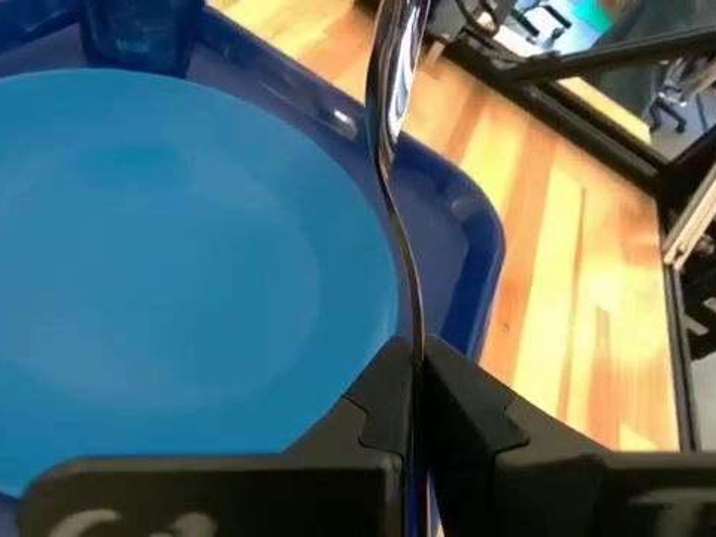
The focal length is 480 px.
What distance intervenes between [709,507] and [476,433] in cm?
3.2

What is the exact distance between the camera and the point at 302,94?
1.227ft

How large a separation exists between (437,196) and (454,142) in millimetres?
90

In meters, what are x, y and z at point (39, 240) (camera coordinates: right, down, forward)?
(-0.157, -0.014, 0.240)

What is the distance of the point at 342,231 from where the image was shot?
306 millimetres

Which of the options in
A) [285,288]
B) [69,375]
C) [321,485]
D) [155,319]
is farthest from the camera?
[285,288]

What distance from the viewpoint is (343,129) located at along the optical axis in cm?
37.9

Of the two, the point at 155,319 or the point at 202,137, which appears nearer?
the point at 155,319

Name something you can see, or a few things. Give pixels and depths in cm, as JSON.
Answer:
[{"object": "plate", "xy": [111, 269], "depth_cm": 24.7}]

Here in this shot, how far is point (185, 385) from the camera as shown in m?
0.230

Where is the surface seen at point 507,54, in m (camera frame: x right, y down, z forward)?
(0.171, -0.244, 0.548)

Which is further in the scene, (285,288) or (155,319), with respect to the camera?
(285,288)

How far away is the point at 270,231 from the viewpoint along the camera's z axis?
0.990ft

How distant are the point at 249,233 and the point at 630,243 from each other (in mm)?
384

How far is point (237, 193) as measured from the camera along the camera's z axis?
12.11 inches

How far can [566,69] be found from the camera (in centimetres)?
51.1

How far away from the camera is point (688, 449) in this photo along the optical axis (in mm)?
345

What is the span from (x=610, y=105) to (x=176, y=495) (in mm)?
735
